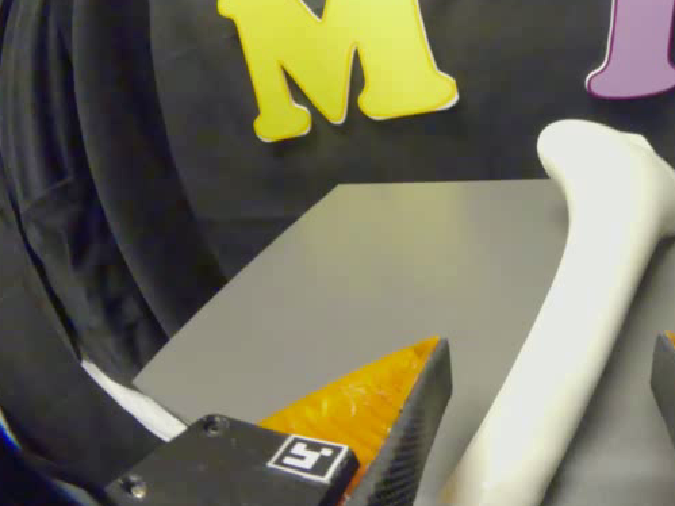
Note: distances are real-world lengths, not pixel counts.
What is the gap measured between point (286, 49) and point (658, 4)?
52.9 centimetres

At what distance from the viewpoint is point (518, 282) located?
0.717 feet

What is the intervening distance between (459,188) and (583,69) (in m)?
0.306

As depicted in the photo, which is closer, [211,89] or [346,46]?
[346,46]

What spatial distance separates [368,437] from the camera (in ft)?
0.342

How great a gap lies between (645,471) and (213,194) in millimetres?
809

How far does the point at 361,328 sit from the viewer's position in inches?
9.15

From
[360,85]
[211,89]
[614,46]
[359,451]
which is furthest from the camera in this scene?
[211,89]

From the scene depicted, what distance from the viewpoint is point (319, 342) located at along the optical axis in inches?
9.18

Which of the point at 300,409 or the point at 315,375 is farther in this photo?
the point at 315,375

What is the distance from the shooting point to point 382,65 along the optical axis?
0.547 meters

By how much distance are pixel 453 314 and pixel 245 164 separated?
23.79 inches

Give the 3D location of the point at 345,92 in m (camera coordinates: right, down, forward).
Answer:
(-0.002, -0.254, 0.590)

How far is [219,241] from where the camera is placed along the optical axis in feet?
2.879

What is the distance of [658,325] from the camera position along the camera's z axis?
0.151 metres

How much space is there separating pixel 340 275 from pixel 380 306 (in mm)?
53

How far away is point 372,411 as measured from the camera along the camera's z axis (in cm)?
11.7

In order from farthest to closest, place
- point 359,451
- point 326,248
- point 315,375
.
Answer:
1. point 326,248
2. point 315,375
3. point 359,451

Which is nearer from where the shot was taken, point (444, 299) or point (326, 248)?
point (444, 299)

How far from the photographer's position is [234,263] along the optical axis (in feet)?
2.947

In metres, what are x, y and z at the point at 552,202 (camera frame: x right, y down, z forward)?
(0.151, -0.040, 0.277)

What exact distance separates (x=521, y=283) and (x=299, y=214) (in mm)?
569

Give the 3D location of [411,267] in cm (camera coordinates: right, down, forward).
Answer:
(4.6, 1.0, 26.7)
